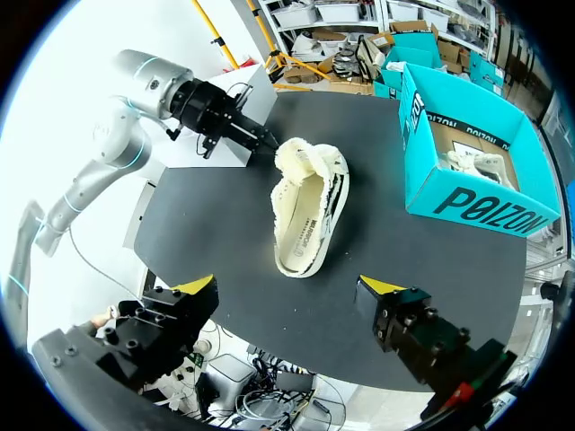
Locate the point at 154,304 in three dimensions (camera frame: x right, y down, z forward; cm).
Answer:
(-6.1, 4.1, 6.2)

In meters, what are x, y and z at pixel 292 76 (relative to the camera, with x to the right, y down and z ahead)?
(0.047, -1.507, 1.681)

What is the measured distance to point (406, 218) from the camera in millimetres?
303

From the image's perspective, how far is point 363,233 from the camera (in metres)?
0.322

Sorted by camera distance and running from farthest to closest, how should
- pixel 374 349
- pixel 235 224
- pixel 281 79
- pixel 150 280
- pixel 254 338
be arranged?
pixel 281 79
pixel 150 280
pixel 235 224
pixel 254 338
pixel 374 349

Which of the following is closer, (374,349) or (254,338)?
(374,349)

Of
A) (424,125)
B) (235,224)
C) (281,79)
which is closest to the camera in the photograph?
(424,125)

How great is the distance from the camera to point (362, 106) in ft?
1.395

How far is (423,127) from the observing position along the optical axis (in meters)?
0.199

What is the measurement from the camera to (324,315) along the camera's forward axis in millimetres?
292

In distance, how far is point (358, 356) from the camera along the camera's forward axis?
0.805ft

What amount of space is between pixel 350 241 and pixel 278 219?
5.38 inches

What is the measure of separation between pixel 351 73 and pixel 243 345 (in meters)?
2.254

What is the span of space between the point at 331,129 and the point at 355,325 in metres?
0.429

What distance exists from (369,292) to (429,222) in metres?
0.296

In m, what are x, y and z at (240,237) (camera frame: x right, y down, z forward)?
(-0.103, 0.051, 0.397)

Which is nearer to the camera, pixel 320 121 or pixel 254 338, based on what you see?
pixel 254 338

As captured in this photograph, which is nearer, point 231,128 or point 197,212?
point 231,128

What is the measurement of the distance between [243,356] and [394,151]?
1.238 metres

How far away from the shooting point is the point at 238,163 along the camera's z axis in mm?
456

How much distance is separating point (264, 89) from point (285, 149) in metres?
0.339

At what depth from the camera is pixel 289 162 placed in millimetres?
286

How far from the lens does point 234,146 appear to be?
41.0 centimetres
